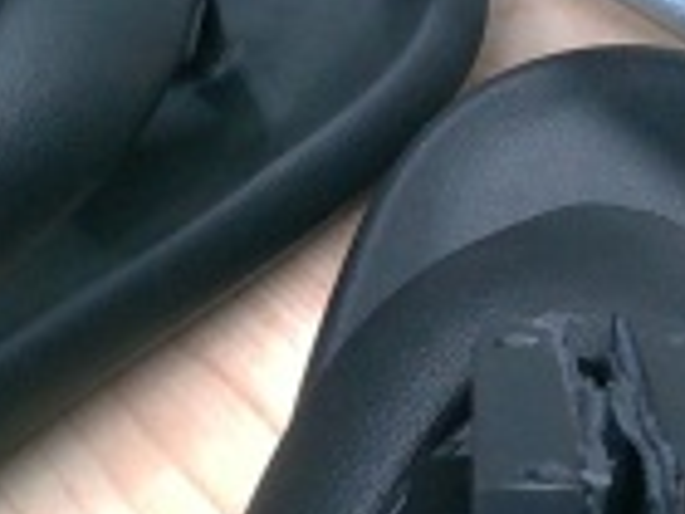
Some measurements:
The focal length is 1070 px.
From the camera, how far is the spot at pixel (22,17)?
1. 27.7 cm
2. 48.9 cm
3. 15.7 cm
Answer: 3. 15.7 cm
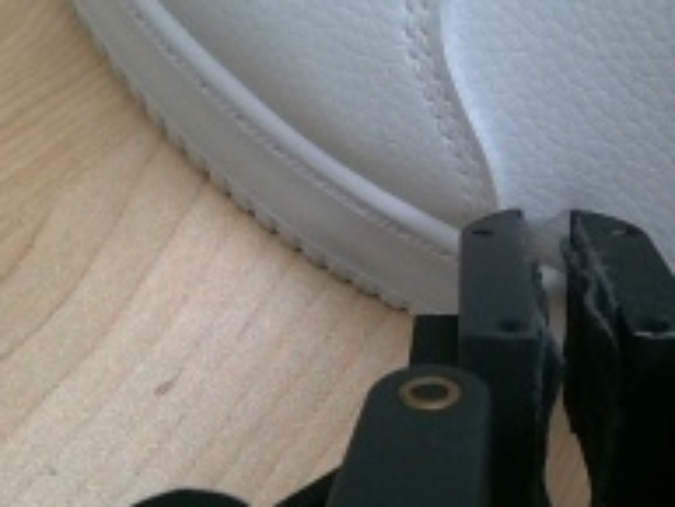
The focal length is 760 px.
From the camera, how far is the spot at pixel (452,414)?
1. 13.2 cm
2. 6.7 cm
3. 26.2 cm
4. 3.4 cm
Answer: 2. 6.7 cm
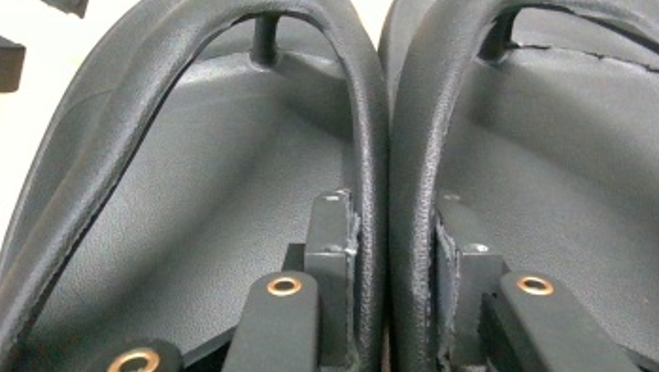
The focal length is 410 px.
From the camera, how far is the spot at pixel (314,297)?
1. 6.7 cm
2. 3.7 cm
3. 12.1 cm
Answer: 1. 6.7 cm
